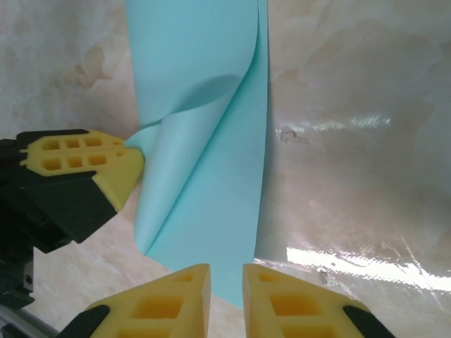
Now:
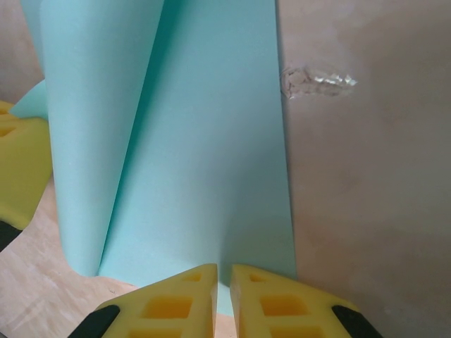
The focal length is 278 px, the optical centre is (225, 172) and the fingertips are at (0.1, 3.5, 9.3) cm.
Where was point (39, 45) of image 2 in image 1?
[143, 110]
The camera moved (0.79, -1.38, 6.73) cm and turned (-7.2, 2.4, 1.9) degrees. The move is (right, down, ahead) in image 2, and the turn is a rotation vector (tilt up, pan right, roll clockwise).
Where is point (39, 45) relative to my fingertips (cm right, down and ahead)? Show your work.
Match in image 1: (143, 110)
Lens distortion: small
Without the rotation = (143, 110) rotated by (7.2, -2.4, -1.9) degrees = (124, 74)
Shift in x = 124 - 39 = 85 px
Pixels from centre = 124 - 225 = -101 px
Depth = (focal length * move right - pixels from centre * move ahead) / shift = (278 * 0.79 - (-101) * 6.73) / 85 = (219.62 - (-679.73)) / 85 = 899.35 / 85 = 10.6 cm
Right of the camera = (x - centre x) * depth / focal length = (39 - 225) * 10.6 / 278 = -7.1 cm
Down from the camera = (y - centre y) * depth / focal length = (45 - 172) * 10.6 / 278 = -4.8 cm
Offset = (right, down, depth) - fingertips = (-7.1, -4.8, 10.6) - (0.1, 3.5, 9.3) = (-7.2, -8.3, 1.3) cm
Would closing now pinch that exact spot? no
